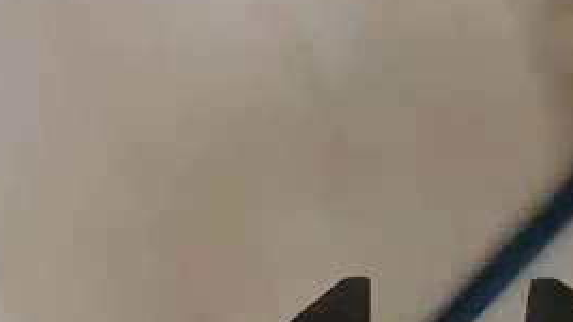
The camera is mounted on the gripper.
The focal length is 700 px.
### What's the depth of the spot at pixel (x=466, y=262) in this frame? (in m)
0.168

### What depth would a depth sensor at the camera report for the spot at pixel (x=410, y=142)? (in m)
0.164

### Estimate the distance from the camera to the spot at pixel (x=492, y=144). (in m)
0.161

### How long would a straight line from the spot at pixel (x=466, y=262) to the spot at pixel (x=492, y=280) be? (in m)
0.008

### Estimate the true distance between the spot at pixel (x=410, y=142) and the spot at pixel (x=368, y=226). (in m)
0.023

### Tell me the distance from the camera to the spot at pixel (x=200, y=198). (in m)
0.175

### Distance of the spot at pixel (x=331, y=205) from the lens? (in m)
0.170

